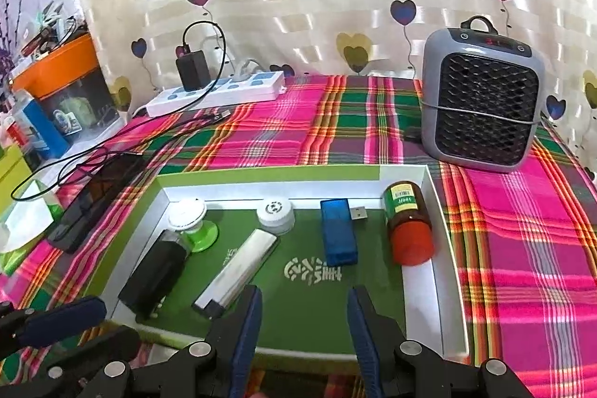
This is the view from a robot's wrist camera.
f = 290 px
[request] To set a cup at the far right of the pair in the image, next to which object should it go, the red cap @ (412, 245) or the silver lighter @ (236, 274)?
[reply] the red cap
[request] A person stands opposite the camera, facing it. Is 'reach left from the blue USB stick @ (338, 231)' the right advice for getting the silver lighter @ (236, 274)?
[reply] no
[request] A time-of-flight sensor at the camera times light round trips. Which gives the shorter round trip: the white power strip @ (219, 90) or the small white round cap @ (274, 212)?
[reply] the small white round cap
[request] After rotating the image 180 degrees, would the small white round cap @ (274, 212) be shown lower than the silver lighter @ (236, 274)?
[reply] yes
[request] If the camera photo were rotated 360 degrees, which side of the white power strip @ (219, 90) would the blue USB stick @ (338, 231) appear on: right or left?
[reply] right
